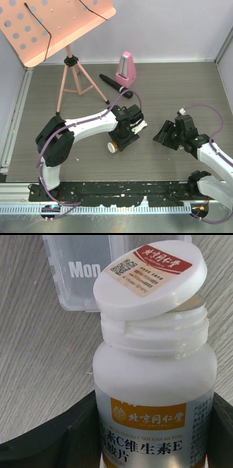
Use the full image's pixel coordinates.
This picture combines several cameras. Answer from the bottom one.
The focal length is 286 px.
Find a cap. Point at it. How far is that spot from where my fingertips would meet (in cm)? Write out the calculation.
Where the fingertips would meet: pixel (152, 393), depth ~ 14.9 cm
Cap: pixel (152, 279), depth ~ 8.9 cm
Forward = object depth - fingertip depth = 8.9 - 14.9 = -6.0 cm
Right of the fingertips ~ 0.1 cm
Down from the fingertips ~ -4.3 cm
Straight-line distance = sqrt(forward**2 + right**2 + down**2) = sqrt((-6.0)**2 + 0.1**2 + (-4.3)**2) = 7.4 cm
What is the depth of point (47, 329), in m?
0.166
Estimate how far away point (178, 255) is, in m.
0.094
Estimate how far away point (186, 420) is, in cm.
10.3
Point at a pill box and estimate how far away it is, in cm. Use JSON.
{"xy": [83, 265], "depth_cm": 11.7}
